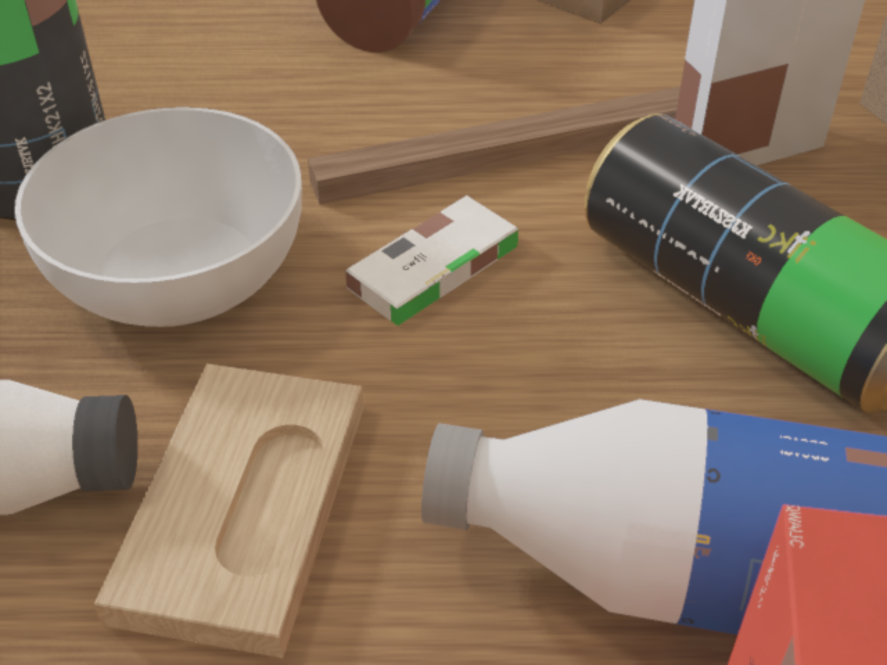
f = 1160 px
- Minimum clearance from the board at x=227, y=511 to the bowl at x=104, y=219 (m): 0.019 m
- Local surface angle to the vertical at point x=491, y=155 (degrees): 0 degrees
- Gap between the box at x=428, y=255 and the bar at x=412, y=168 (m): 0.026 m
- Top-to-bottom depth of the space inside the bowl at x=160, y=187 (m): 0.039 m
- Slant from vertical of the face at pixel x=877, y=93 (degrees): 0 degrees
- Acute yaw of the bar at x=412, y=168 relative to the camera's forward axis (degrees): 72 degrees
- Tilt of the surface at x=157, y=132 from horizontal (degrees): 82 degrees
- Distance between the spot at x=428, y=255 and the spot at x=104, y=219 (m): 0.132 m
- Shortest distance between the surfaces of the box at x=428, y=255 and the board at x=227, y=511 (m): 0.041 m
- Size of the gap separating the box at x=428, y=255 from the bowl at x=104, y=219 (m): 0.023 m
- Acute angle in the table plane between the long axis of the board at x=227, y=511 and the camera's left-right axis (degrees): 79 degrees
